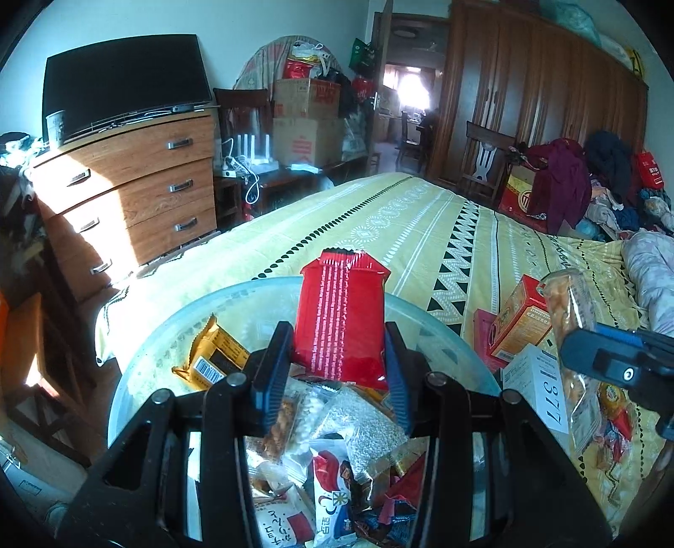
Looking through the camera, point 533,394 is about 0.184 m away.
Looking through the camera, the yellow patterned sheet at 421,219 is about 0.794 m away.
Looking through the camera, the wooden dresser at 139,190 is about 0.719 m away.
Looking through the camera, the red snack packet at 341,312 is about 0.109 m away.
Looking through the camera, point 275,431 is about 0.172 m away.
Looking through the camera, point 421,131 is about 3.570 m away.
